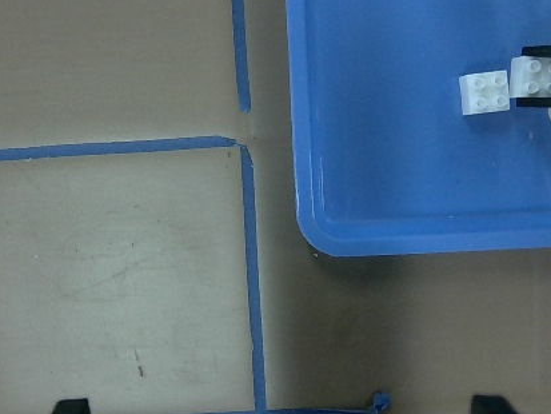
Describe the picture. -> A blue plastic bin holding white studded toy blocks sits on a grey-brown surface marked with strips of blue tape, with dark gripper parts visible at the edges.
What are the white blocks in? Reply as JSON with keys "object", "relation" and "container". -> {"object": "white blocks", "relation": "in", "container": "blue bin"}
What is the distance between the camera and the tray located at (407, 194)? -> Roughly 530 millimetres from the viewpoint.
